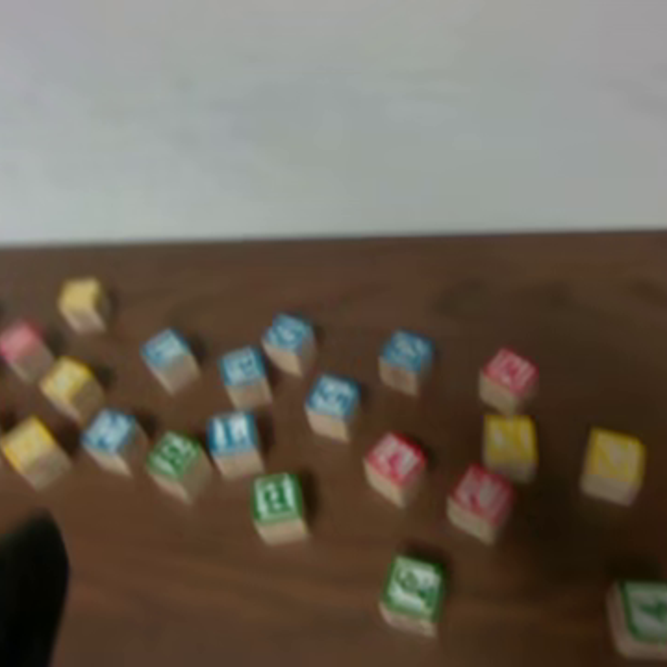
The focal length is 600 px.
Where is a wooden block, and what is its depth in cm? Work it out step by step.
Pixel: (614, 462)
Endpoints: (608, 499), (621, 434)
Size in the image = √((621 − 608)² + (499 − 434)²) = 66 px
Actual size ≈ 4.3 cm
Depth = focal length × actual size / size in the image = 600 × 4.3 / 66 = 39.1 cm
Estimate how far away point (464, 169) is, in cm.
52.7
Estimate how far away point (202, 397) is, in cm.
48.2
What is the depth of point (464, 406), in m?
0.453
